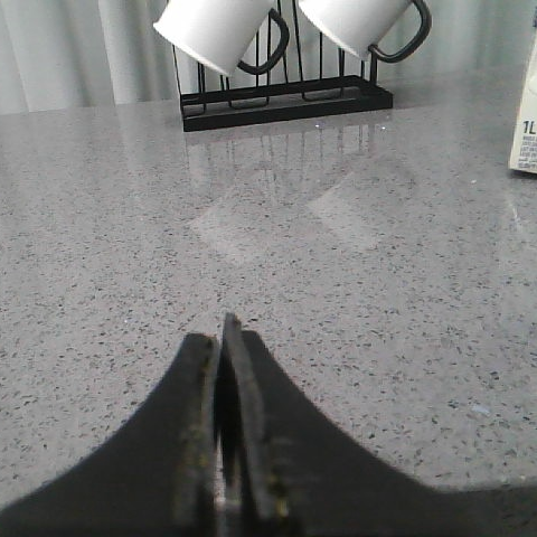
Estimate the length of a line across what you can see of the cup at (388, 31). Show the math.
Physical size ≈ 10.0 cm
Endpoints: (321, 31), (429, 31)
Size in the image = 429 − 321 = 108 px
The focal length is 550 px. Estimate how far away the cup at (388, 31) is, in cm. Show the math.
Distance = focal length × physical size ÷ size in the image = 550 × 10.0 ÷ 108 = 50.9 cm
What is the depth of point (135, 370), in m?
0.237
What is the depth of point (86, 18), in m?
0.724
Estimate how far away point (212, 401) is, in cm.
9.1
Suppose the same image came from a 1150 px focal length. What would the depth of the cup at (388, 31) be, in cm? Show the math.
Distance = focal length × physical size ÷ size in the image = 1150 × 10.0 ÷ 108 = 106.5 cm
